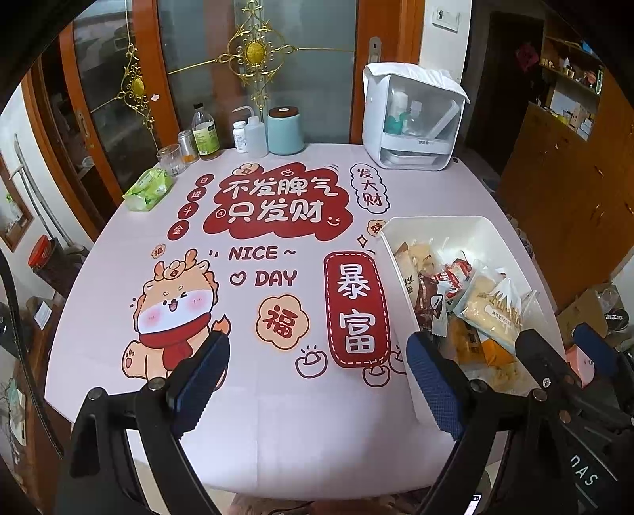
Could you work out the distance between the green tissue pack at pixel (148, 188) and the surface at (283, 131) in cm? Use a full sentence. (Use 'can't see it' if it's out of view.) Between the green tissue pack at pixel (148, 188) and the surface at (283, 131), the distance is 42.2 cm.
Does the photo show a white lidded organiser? yes
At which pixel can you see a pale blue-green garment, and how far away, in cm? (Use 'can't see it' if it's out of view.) can't see it
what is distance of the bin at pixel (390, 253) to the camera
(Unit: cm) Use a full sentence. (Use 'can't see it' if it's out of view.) The scene depth at the bin at pixel (390, 253) is 32.2 cm.
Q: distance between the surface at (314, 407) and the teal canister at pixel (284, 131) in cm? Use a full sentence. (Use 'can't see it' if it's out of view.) A string stretched from the surface at (314, 407) to the teal canister at pixel (284, 131) would measure 66.7 cm.
